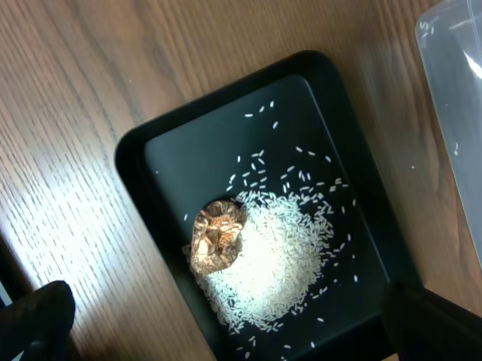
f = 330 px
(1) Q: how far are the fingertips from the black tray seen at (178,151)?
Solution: 8.0 inches
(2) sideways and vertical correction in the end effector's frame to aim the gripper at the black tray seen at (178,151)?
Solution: left by 1.7 inches, down by 1.2 inches
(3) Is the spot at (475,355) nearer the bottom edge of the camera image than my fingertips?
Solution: yes
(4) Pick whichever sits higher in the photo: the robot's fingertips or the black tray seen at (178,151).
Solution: the black tray seen at (178,151)
